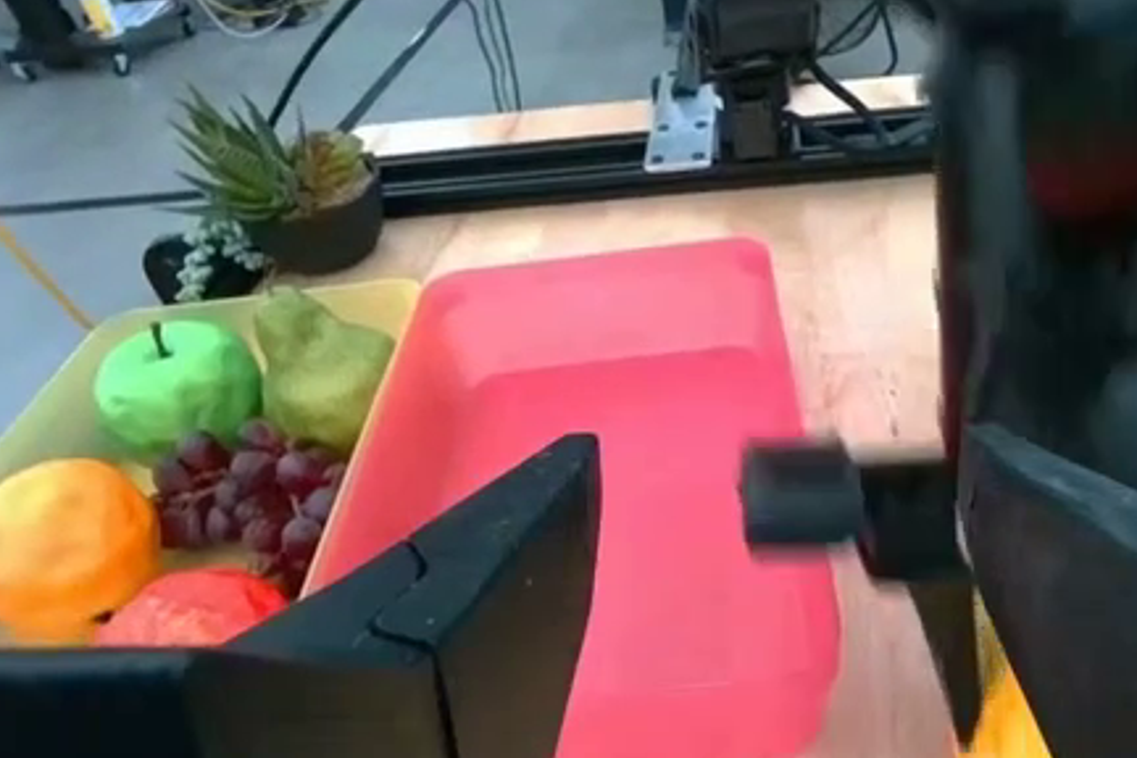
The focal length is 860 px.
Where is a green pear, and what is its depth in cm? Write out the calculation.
Pixel: (325, 353)
Edge pixels: (285, 431), (331, 314)
Size in the image = √((331 - 285)² + (431 - 314)²) = 126 px
Physical size ≈ 6.3 cm
Depth = focal length · physical size / size in the image = 860 · 6.3 / 126 = 43.0 cm
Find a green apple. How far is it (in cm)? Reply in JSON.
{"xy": [177, 380], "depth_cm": 41.9}
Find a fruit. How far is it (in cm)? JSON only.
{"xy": [53, 540], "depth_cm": 34.9}
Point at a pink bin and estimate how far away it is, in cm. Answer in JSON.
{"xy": [622, 348], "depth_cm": 46.4}
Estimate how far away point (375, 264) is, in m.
0.605
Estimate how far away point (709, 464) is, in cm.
42.0
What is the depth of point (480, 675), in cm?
6.6
